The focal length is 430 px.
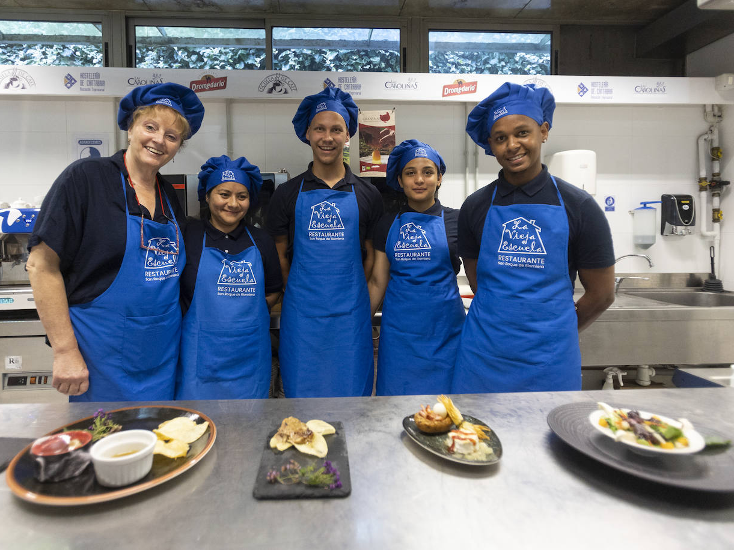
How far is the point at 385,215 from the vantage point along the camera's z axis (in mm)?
2196

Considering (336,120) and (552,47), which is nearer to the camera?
(336,120)

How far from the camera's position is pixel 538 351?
1.51 m

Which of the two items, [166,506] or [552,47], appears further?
[552,47]

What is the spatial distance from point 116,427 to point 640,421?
42.1 inches

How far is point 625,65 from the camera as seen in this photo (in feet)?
12.7

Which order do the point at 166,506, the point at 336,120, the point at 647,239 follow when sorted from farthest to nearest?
the point at 647,239 → the point at 336,120 → the point at 166,506

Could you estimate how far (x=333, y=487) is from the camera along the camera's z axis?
0.74 m

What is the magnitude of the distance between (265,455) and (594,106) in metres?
3.73

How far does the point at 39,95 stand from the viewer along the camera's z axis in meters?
2.97

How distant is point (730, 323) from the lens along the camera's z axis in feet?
9.00

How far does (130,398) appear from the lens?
149 centimetres

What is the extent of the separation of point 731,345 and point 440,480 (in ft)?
9.66

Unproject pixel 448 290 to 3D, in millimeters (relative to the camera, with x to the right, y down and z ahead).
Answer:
(385, 72, 2037)

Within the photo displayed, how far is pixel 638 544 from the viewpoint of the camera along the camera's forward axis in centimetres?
63

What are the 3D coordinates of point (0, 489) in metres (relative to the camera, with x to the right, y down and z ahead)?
(-0.63, 0.37, 0.74)

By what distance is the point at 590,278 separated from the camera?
1.68 m

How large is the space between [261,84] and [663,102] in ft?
9.49

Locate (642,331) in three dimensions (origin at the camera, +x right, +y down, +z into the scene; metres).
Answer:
(1.73, 0.36, 2.73)

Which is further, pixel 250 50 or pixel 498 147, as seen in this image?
pixel 250 50

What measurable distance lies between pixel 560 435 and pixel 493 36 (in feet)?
12.8

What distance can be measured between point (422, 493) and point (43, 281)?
1366 mm

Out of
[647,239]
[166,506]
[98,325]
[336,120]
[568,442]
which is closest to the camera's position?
[166,506]
